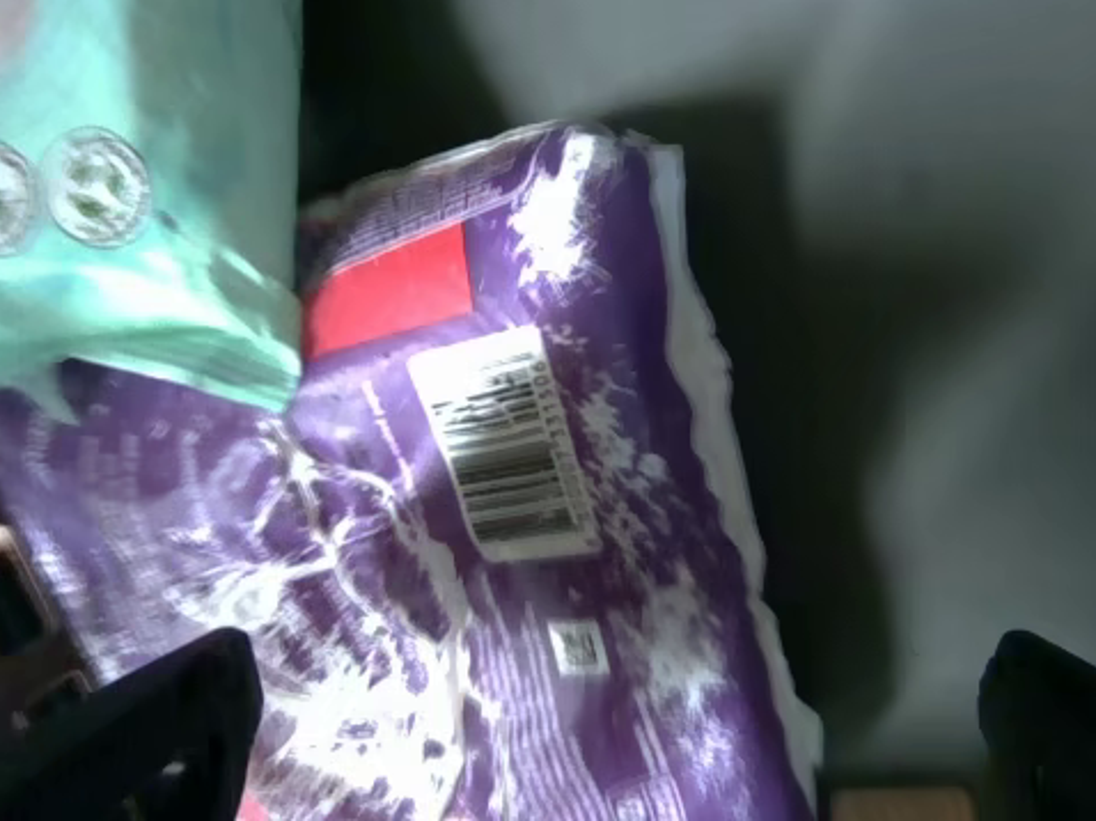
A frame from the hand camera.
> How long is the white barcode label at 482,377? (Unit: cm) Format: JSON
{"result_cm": 3.4}
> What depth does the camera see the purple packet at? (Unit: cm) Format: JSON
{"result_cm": 11.5}
